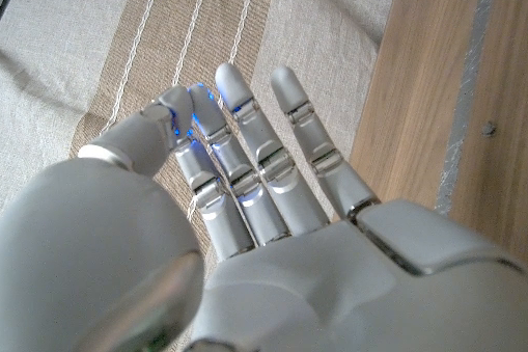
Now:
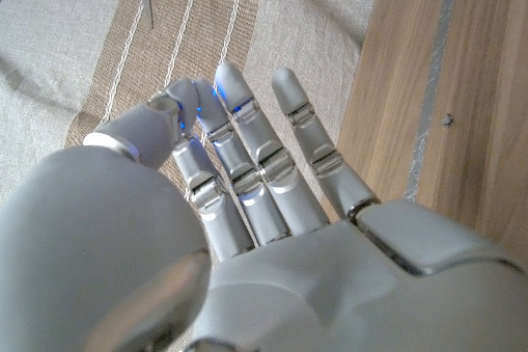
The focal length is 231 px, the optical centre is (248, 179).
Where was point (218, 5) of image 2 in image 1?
[228, 2]
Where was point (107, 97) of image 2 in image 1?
[114, 97]
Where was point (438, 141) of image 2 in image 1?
[476, 152]
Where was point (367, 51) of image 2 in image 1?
[386, 49]
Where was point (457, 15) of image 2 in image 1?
[499, 8]
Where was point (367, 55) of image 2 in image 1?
[386, 54]
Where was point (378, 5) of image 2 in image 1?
[398, 1]
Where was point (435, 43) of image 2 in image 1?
[469, 40]
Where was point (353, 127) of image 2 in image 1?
[370, 130]
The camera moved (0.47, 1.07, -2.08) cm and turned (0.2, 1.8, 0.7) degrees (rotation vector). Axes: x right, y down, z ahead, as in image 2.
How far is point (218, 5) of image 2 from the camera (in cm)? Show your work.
In image 1: (228, 2)
Lens distortion: small, but non-square pixels can throw off triangulation
Depth ~ 55.0 cm
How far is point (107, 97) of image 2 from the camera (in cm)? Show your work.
In image 1: (114, 97)
Lens distortion: small, but non-square pixels can throw off triangulation
Depth ~ 51.0 cm
